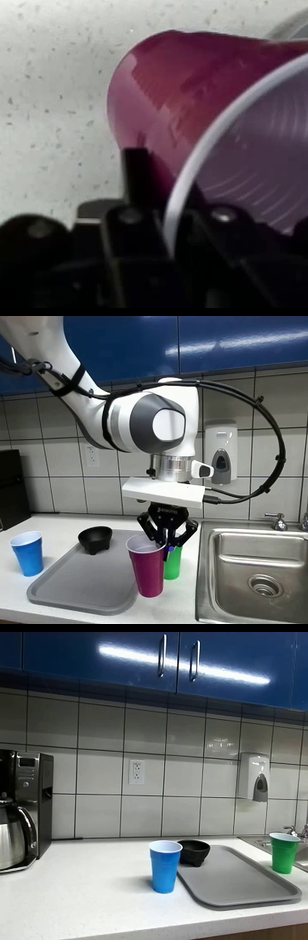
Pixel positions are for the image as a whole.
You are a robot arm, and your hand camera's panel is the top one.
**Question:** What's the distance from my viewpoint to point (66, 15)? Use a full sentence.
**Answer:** From the lens, point (66, 15) is about 30.6 centimetres away.

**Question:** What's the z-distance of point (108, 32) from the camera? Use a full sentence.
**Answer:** The distance from the camera to point (108, 32) is 31.6 centimetres.

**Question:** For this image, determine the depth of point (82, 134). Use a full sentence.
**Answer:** The image puts point (82, 134) at a depth of 33.1 centimetres.

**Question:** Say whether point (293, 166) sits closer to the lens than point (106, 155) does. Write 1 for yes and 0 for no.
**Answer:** 1

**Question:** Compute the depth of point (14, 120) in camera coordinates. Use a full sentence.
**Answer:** From where the picture was taken, point (14, 120) is about 31.7 centimetres away.

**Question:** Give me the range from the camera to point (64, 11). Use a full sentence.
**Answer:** The camera sees point (64, 11) at a depth of 30.6 centimetres.

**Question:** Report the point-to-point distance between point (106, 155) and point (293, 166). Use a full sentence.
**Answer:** As the crow flies, point (106, 155) to point (293, 166) is 14.0 centimetres.

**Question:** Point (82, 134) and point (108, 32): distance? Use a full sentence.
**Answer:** Going straight from point (82, 134) to point (108, 32) covers 5.5 centimetres.

